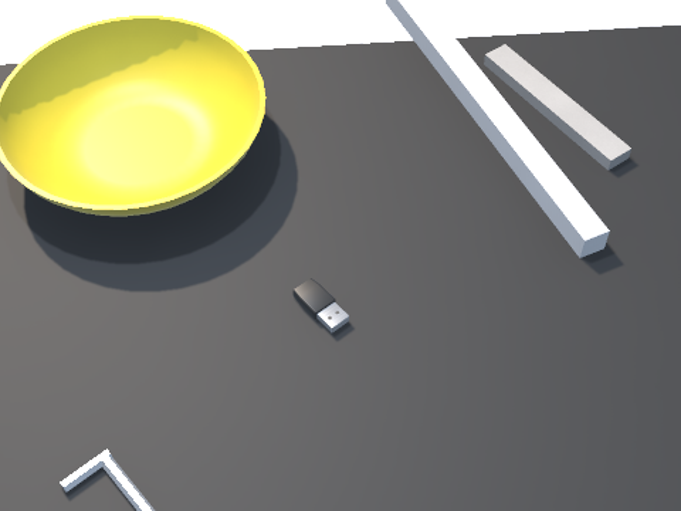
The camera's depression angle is 53 deg.
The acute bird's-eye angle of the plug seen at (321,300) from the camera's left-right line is 50 deg.
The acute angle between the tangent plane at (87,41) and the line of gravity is 28 deg.
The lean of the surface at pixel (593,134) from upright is 89 deg.
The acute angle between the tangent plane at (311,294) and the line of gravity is 89 deg.
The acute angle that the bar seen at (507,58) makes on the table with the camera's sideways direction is 55 deg.
